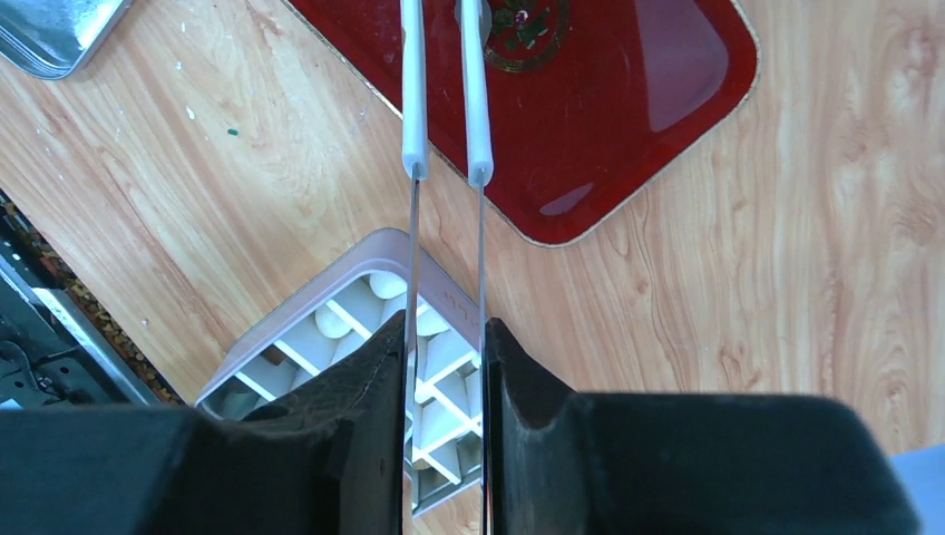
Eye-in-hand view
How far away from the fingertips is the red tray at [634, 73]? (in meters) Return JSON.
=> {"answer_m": 0.209}
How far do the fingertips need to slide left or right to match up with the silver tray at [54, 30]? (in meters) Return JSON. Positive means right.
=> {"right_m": -0.220}
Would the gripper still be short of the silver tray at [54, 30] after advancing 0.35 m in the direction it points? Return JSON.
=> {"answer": false}
